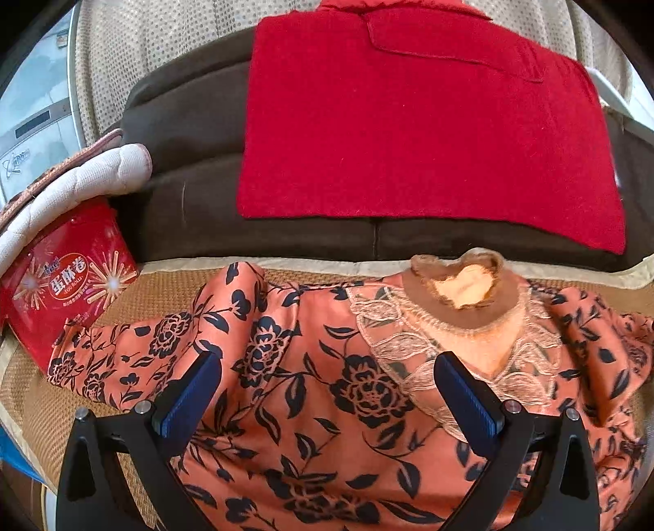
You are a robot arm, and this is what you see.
Relative to the camera, the folded red cloth at pixel [429, 135] sits at a depth of 0.32 m.
The camera sees the woven mat at pixel [135, 297] at a depth of 0.33 m.
The distance separating the spot at pixel [529, 264] and the woven mat at pixel [135, 297] is roughly 0.64 m.
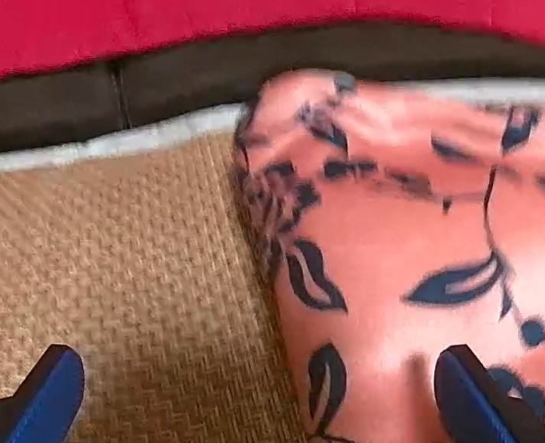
Relative to the camera, the woven mat at pixel [44, 276] sits at a depth of 0.22 m.
The camera sees the spot at pixel [487, 90] at a depth of 0.38 m.
The distance separating the spot at pixel [346, 344] and the woven mat at pixel [44, 276] is roughly 0.17 m.
